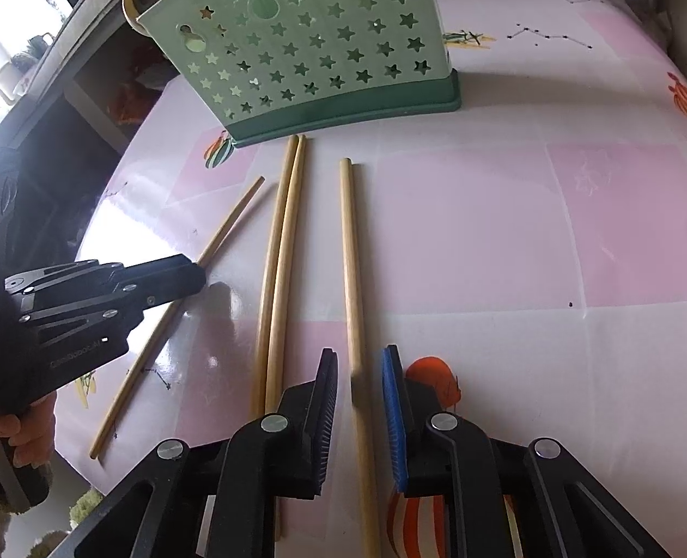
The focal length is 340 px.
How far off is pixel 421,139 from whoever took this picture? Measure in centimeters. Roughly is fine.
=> 18 cm
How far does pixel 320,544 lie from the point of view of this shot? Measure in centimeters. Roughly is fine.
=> 10 cm
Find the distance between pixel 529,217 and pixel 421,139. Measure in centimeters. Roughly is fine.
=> 8 cm
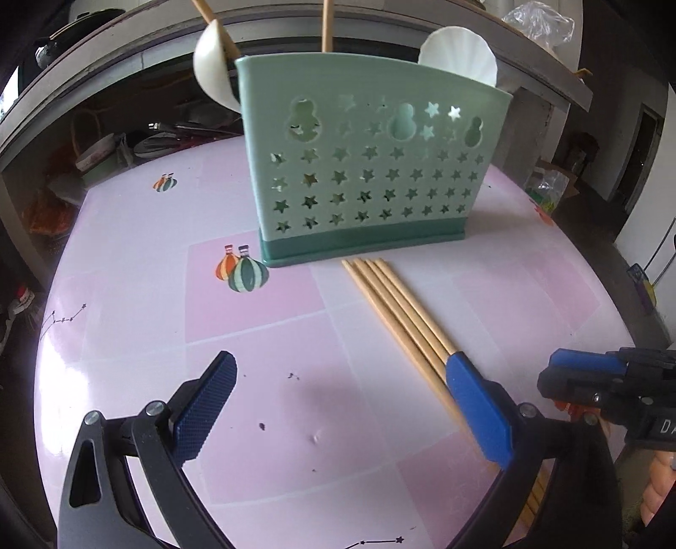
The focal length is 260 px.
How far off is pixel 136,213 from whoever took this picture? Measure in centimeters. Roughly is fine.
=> 23 cm
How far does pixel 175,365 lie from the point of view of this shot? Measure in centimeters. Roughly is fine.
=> 13 cm
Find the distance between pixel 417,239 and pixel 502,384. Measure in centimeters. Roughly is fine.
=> 13 cm
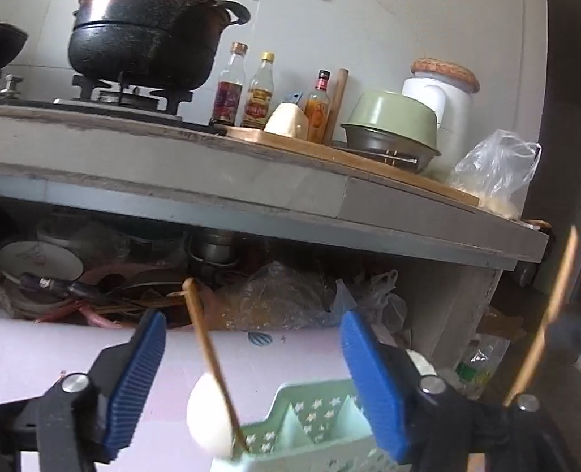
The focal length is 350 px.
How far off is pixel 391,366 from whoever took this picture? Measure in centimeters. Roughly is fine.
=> 9 cm
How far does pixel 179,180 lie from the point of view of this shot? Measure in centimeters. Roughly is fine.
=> 36 cm
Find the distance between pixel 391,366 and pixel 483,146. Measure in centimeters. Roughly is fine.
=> 72 cm
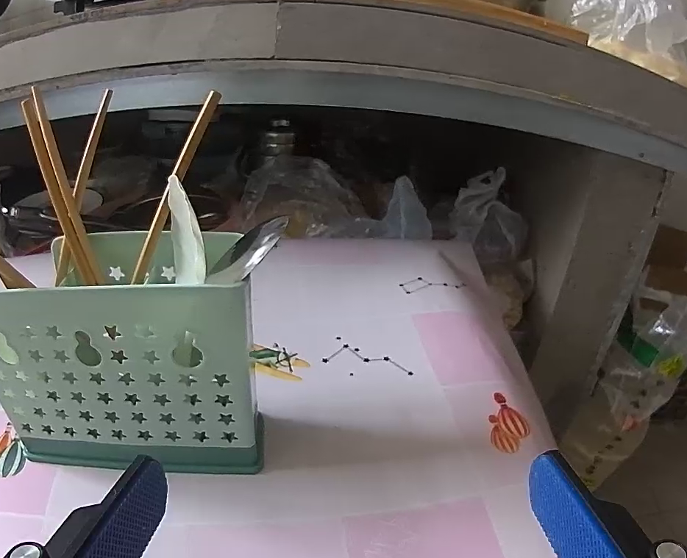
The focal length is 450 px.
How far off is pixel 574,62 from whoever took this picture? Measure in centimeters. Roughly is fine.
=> 37 cm
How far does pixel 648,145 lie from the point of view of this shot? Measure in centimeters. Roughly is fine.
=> 44 cm
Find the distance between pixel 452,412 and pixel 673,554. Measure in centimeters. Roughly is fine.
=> 27 cm
